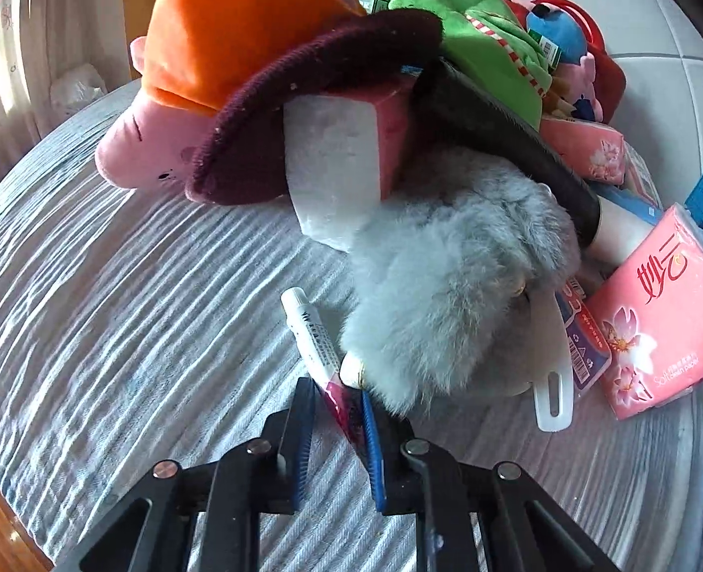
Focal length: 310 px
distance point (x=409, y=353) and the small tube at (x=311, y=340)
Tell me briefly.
roughly 4.7 cm
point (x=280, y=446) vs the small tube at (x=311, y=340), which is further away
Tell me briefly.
The more distant is the small tube at (x=311, y=340).
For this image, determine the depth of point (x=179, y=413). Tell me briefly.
Close to 10.2 cm.
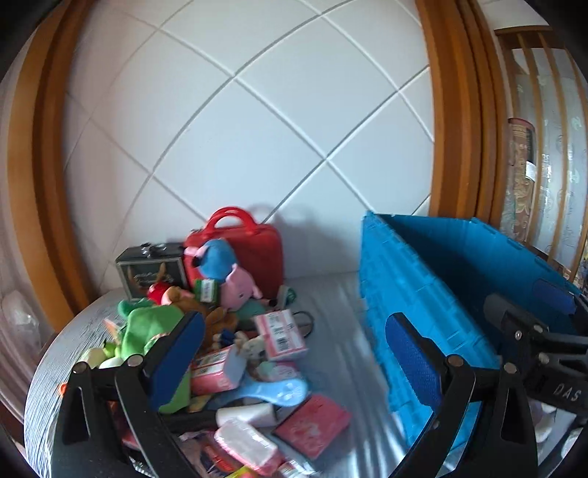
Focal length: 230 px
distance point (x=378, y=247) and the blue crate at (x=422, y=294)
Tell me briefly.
roughly 20.4 cm
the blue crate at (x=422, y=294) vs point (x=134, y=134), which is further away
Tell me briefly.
The more distant is point (x=134, y=134).
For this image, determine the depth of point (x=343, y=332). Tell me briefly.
Close to 56.7 cm.
